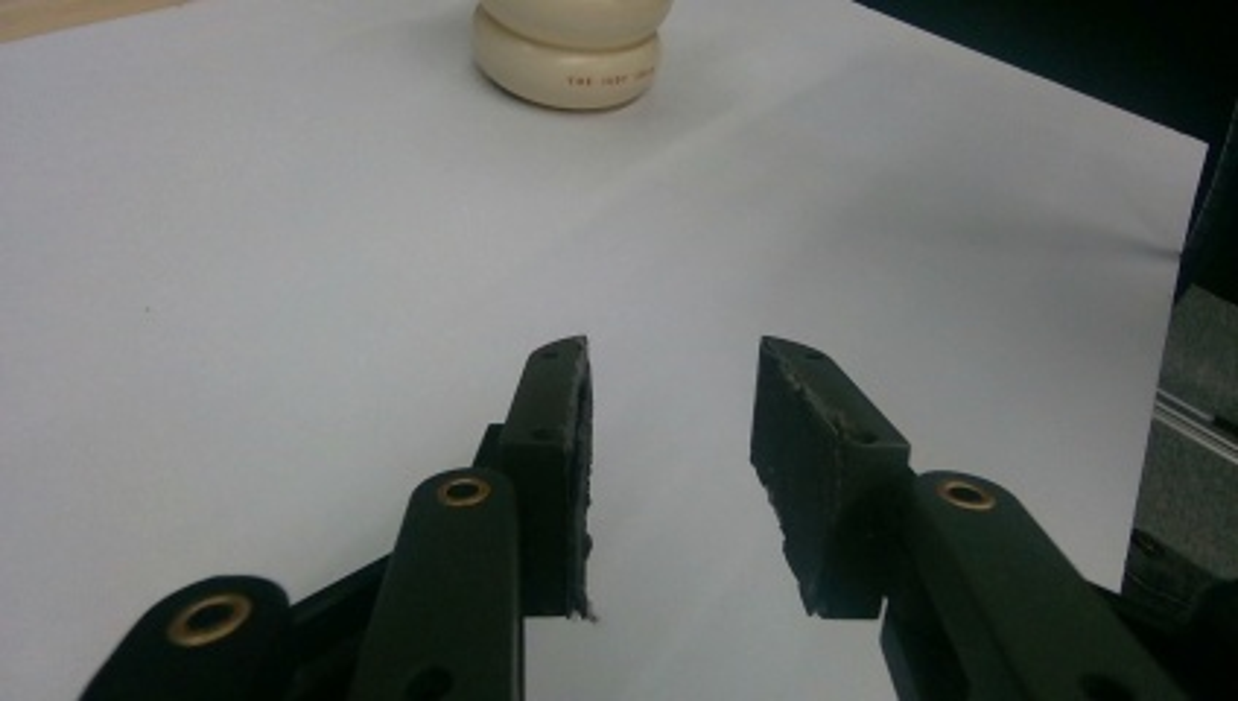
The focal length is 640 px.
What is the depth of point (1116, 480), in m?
0.234
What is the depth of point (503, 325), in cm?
23.6
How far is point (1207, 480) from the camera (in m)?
0.971
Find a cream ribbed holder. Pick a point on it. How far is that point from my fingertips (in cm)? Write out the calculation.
Where the fingertips would meet: at (673, 392), depth: about 11.4 cm
Cream ribbed holder: at (570, 51), depth: about 30.6 cm
Forward = object depth - fingertip depth = 30.6 - 11.4 = 19.2 cm
Right of the fingertips: about -3.3 cm
Down from the fingertips: about -15.2 cm
Straight-line distance = sqrt(forward^2 + right^2 + down^2) = sqrt(19.2^2 + (-3.3)^2 + (-15.2)^2) = 24.7 cm
